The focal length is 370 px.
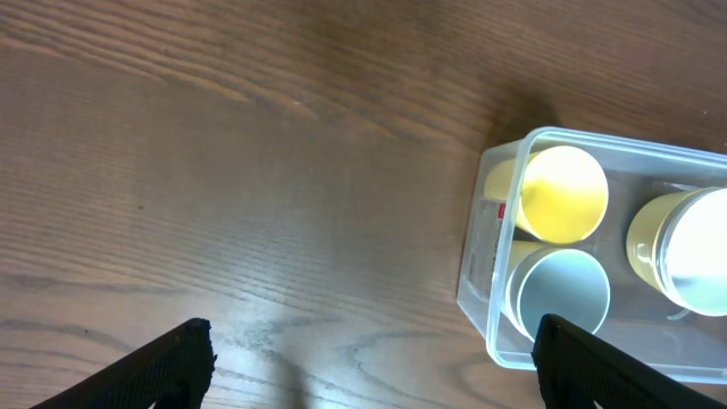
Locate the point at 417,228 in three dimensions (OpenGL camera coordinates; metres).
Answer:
(0.051, -0.024, -0.365)

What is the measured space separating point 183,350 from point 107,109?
31.8cm

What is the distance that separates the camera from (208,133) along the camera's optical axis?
13.01 inches

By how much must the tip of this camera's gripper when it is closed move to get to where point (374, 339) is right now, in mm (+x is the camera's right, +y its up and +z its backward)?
(9, -101, -274)

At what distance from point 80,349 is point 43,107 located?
0.216 m

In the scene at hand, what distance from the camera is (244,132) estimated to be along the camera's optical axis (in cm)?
33.4

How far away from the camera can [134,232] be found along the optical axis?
0.330 metres

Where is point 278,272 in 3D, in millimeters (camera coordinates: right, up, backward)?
(-83, -64, -350)

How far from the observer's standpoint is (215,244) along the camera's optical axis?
340 millimetres

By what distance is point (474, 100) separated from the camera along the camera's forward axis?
0.360 m

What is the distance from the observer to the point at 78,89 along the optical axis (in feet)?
1.027

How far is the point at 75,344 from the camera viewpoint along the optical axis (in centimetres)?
33.2

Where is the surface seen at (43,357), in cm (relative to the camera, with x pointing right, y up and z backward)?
(-29.0, -13.7, -32.9)

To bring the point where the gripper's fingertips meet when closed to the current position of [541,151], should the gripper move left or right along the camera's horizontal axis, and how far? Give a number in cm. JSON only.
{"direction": "right", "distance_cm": 13.3}

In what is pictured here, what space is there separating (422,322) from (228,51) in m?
0.315

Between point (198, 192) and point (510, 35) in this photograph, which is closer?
point (198, 192)

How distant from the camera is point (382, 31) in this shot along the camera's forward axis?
342 mm

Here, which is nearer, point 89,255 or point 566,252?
point 566,252

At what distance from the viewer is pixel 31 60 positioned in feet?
1.005

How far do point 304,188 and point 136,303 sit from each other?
187 millimetres

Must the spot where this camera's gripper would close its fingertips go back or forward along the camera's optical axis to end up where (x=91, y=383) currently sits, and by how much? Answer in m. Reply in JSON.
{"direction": "back", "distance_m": 0.032}

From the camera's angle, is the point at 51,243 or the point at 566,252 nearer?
the point at 566,252

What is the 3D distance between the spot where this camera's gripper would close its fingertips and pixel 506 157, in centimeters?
23.8

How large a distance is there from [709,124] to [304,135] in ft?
1.426

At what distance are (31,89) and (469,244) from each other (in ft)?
1.332
